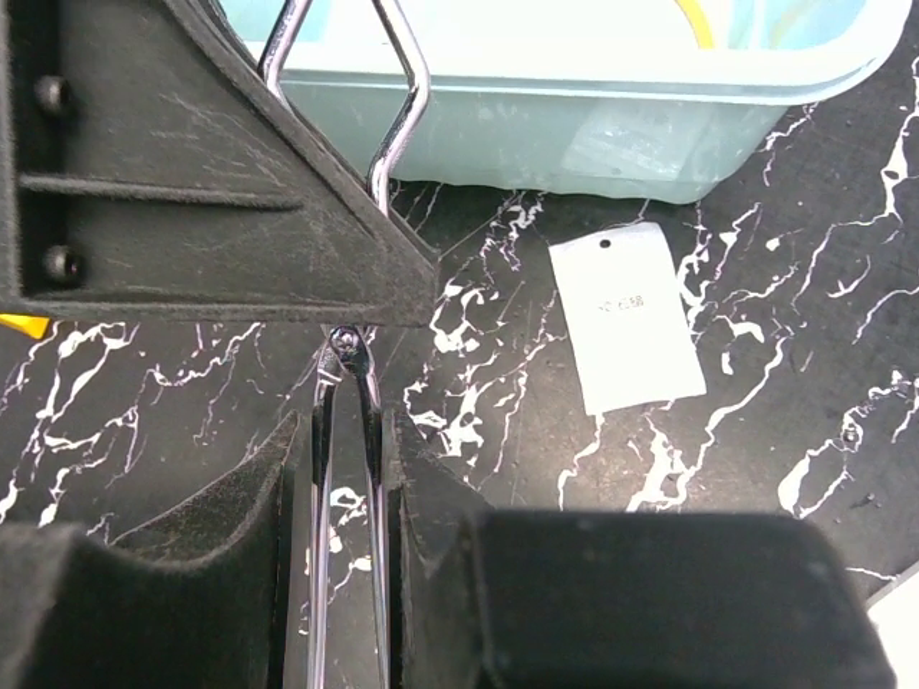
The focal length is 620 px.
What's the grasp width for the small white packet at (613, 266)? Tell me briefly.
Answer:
The width across the small white packet at (613, 266) works out to 2.3 inches.
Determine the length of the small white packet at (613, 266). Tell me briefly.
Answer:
The object referred to as the small white packet at (613, 266) is roughly 3.7 inches long.
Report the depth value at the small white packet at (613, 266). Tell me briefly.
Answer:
The small white packet at (613, 266) has a depth from the camera of 13.1 inches.
